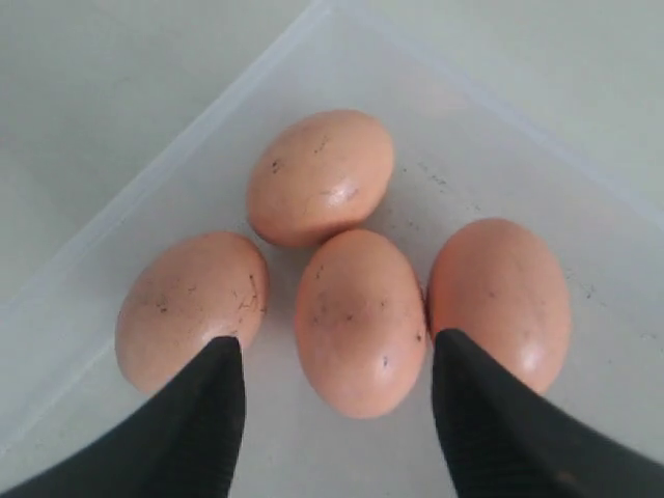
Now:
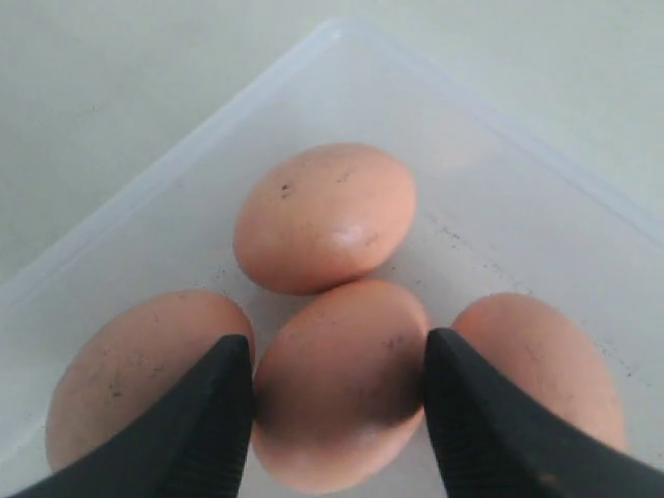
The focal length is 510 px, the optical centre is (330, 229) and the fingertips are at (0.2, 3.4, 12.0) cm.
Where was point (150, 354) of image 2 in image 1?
[186, 279]
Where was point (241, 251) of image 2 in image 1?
[250, 216]
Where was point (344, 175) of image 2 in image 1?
[321, 146]
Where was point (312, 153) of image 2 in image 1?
[298, 127]
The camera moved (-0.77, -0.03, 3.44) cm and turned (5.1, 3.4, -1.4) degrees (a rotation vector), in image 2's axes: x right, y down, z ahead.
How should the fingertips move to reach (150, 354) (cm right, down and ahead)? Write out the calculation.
Match in image 1: (186, 279)
Lens distortion: small
With the camera's turn undone = (186, 279) rotated by (-5.1, -3.4, 1.4) degrees = (149, 323)
Shift in y = 323 − 354 = -31 px
Pixels from centre = 323 − 229 = 94 px
Depth = (focal length × move down − pixels from centre × move ahead) ÷ shift = (510 × (-0.03) − 94 × 3.44) ÷ (-31) = (-15.3 − 323.36) ÷ (-31) = -338.66 ÷ (-31) = 10.9 cm
Right of the camera = (x − centre x) × depth ÷ focal length = (150 − 330) × 10.9 ÷ 510 = -3.8 cm
Down from the camera = (y − centre y) × depth ÷ focal length = (354 − 229) × 10.9 ÷ 510 = 2.7 cm
Offset = (right, down, depth) − fingertips = (-3.8, 2.7, 10.9) − (0.2, 3.4, 12.0) = (-4.0, -0.7, -1.1) cm
Between the fingers? maybe
